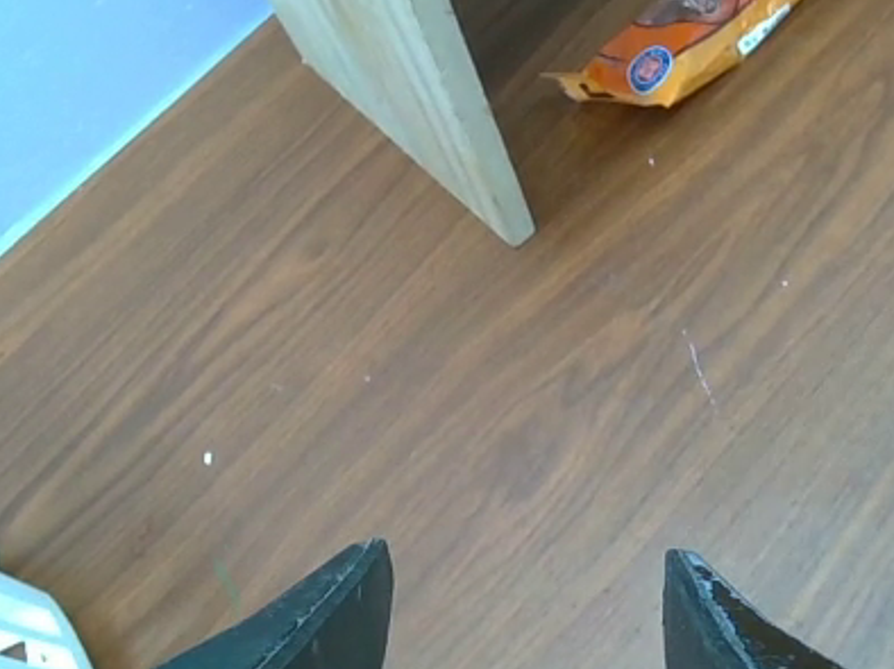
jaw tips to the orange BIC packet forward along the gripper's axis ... 357mm
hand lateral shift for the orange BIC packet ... right by 73mm
